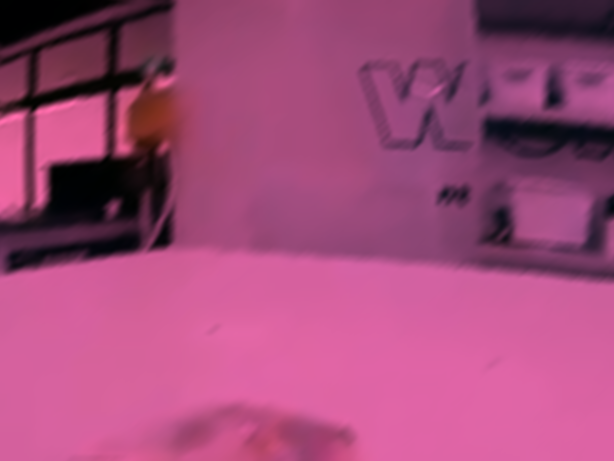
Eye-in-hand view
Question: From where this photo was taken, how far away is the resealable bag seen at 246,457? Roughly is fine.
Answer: Estimated at 0.2 m.

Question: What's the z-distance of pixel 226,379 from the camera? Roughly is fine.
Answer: The depth is 0.3 m.

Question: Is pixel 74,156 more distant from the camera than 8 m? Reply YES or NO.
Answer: NO.

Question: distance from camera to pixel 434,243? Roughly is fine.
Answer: Pixel 434,243 sits about 1.2 m away.

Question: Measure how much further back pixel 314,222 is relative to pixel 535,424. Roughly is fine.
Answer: The gap is 1.0 m.

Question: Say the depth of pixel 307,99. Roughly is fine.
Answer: The depth is 2.7 m.

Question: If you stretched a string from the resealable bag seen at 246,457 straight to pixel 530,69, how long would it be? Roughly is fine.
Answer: Estimated: 2.2 m.

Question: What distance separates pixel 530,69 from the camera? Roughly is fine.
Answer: 2.0 m from the camera.

